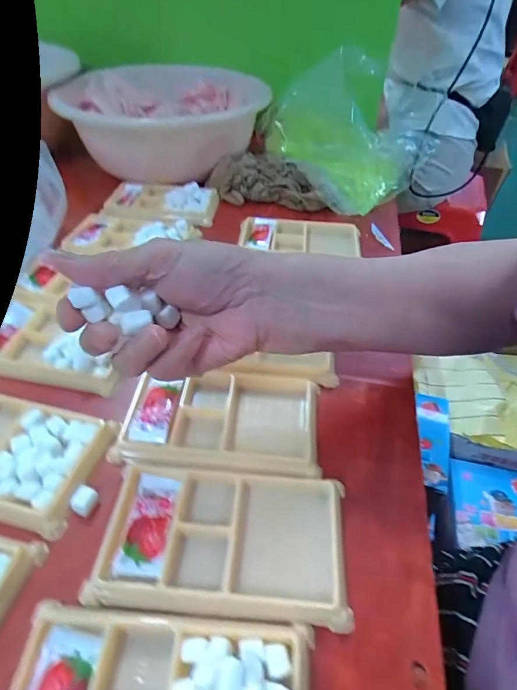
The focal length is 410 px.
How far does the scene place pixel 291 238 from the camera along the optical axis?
17.85 inches

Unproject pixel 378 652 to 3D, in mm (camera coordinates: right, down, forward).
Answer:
(59, 152, 201)

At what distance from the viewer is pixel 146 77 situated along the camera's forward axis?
0.594 metres

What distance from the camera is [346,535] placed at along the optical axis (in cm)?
24.0

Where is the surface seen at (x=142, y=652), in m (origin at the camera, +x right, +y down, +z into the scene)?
(-0.057, 0.151, 0.199)

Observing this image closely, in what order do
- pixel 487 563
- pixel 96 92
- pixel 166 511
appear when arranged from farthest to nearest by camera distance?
pixel 96 92 > pixel 487 563 > pixel 166 511

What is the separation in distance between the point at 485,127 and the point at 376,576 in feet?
3.360

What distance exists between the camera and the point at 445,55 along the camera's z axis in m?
0.772

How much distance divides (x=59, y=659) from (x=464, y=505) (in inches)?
26.21

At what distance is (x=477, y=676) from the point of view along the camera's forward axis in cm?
26.2

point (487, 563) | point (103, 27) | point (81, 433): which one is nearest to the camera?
point (81, 433)

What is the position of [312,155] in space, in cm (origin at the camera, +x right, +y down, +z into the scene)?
(7.1, -24.7, 53.1)

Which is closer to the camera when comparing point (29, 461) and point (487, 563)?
point (29, 461)

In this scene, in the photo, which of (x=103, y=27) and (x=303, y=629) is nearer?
(x=303, y=629)

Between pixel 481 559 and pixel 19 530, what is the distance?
0.340m

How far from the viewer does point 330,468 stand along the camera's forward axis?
270mm

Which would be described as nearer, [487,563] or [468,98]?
[487,563]

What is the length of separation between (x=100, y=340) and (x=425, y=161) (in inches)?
35.28

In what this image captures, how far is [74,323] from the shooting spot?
213mm

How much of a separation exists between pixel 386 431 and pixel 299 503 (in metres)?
0.088

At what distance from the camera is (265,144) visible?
22.55 inches

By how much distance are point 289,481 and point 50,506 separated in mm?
143

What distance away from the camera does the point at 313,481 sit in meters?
0.253
